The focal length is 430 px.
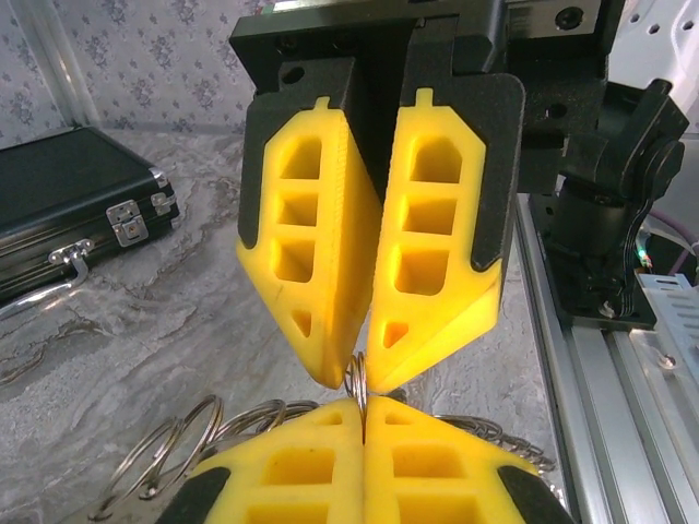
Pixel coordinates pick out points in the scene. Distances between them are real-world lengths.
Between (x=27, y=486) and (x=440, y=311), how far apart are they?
0.929ft

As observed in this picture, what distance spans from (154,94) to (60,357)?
55.9 cm

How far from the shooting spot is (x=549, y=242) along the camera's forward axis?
1.281 ft

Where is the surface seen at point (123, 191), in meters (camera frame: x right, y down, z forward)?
(-0.207, -0.064, 0.381)

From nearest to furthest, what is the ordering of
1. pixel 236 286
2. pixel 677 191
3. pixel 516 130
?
pixel 516 130 → pixel 236 286 → pixel 677 191

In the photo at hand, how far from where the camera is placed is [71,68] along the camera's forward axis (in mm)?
716

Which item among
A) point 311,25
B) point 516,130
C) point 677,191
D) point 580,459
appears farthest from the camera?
point 677,191

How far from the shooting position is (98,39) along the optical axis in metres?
0.685

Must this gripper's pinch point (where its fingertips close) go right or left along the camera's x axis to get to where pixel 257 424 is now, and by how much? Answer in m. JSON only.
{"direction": "left", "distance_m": 0.063}

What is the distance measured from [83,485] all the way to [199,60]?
629 mm

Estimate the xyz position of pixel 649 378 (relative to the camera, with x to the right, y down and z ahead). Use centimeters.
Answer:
(20.2, 7.9, 29.0)

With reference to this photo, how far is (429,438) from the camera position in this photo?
72mm

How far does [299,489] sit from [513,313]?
31.2 cm

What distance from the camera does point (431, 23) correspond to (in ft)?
0.309

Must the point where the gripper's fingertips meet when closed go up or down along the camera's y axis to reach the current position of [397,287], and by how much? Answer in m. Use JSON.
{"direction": "up", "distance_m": 0.030}

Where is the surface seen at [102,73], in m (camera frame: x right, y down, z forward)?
(-0.430, -0.322, 0.721)

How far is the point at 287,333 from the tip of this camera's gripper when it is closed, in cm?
2.6

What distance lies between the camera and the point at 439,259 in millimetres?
91

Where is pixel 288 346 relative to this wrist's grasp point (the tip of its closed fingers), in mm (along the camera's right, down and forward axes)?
(-51, 28, 228)

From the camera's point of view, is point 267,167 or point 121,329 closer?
point 267,167

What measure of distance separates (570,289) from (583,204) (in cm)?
6.9

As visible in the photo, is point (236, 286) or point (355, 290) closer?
point (355, 290)

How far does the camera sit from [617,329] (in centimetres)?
32.5

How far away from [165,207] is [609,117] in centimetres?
38.3

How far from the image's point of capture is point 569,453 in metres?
0.254

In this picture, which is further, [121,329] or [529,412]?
[121,329]

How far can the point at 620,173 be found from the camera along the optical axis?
0.296m
